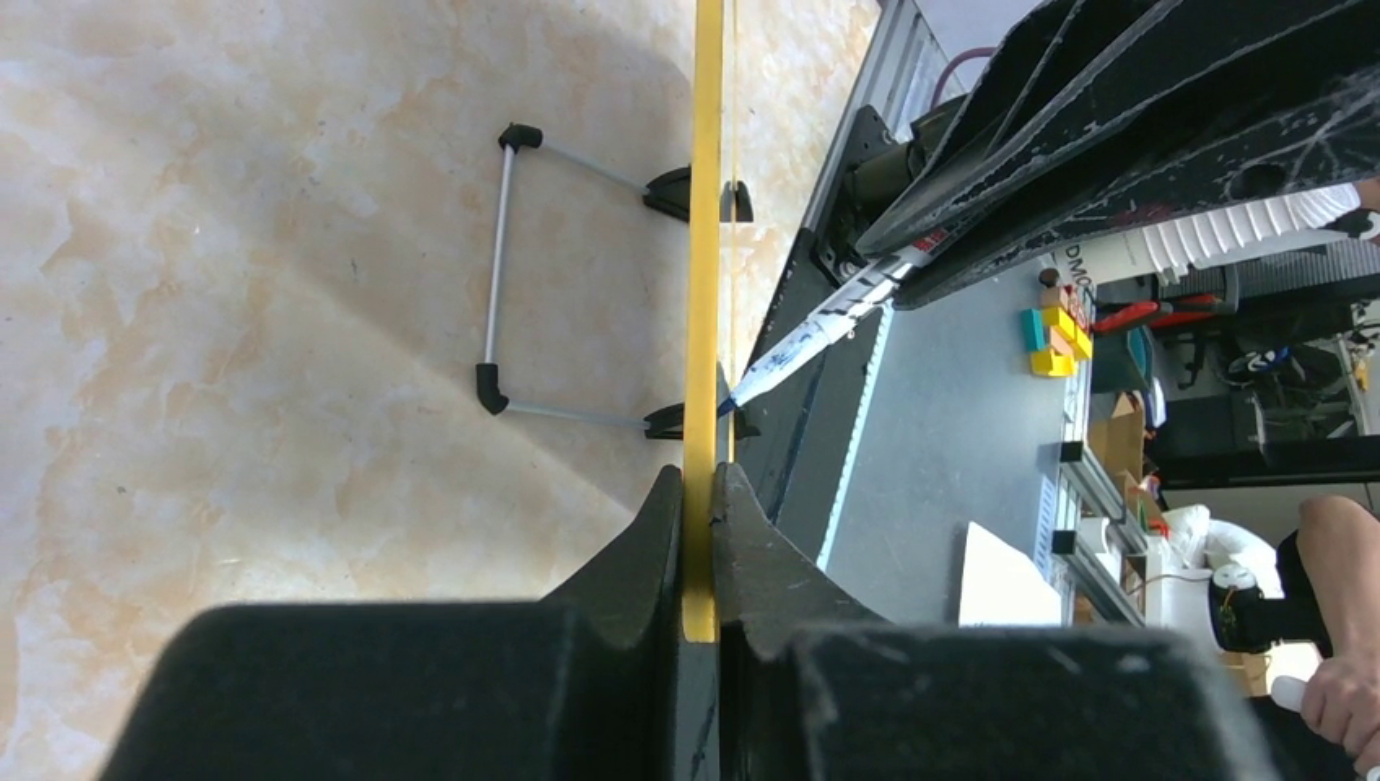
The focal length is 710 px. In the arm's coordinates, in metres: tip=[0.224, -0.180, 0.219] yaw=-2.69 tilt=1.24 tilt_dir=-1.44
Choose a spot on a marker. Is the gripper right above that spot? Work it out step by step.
Marker: at (874, 283)
Where the gripper would land: (376, 524)
Gap right in the image ≈ 0.045 m
Gap up in the image ≈ 0.053 m
Image right, in the arm's axes = (cos(yaw), sin(yaw)) = (cos(-2.69), sin(-2.69)) = (-0.900, -0.436)
Image up, in the arm's axes = (-sin(yaw), cos(yaw)) = (0.436, -0.900)
Move = gap right * image right + gap up * image up = 0.045 * (-0.900, -0.436) + 0.053 * (0.436, -0.900) = (-0.017, -0.067) m
New position = tip + move = (0.224, -0.180) + (-0.017, -0.067) = (0.207, -0.247) m
Distance to move = sqrt((-0.017)^2 + (-0.067)^2) = 0.069 m
Lined up (within 0.02 m)? 0.069 >= 0.02, so no
